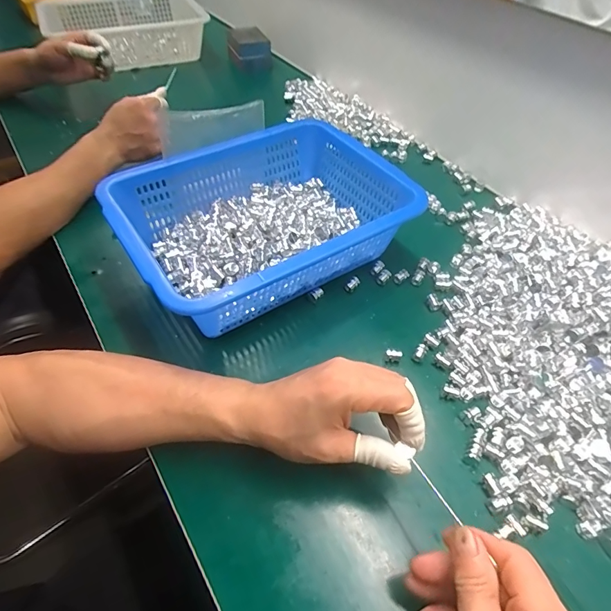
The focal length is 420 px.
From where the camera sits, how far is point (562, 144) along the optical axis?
0.574 meters

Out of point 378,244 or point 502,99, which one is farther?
point 502,99

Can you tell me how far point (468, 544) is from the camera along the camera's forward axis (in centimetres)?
25.1

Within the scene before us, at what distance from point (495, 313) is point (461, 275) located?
0.068 metres

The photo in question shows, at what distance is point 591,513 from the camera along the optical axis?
329 millimetres

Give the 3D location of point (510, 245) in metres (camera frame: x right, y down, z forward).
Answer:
(0.253, -0.075, 0.514)

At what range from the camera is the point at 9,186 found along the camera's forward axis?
1.629 ft

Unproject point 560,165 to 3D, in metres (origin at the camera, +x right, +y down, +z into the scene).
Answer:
(0.350, -0.192, 0.571)

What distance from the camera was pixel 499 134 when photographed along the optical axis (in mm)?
652

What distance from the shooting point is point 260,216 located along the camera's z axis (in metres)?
0.484

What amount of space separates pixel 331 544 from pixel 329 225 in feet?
1.099

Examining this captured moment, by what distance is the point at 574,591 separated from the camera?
305 mm

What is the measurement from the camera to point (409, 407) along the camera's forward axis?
28.9 cm

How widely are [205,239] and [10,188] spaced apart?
0.247 m

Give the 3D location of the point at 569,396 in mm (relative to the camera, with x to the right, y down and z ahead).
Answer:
(235, 81, 369)

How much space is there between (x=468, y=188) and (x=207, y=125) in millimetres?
388

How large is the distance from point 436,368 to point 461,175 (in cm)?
36.5

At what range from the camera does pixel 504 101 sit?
0.667 metres

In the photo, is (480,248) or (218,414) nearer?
(218,414)

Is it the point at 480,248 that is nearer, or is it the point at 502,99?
the point at 480,248

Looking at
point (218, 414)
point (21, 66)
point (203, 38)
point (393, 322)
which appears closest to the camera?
point (218, 414)

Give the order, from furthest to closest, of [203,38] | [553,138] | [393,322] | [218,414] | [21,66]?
[203,38] → [21,66] → [553,138] → [393,322] → [218,414]

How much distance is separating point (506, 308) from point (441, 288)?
2.91 inches
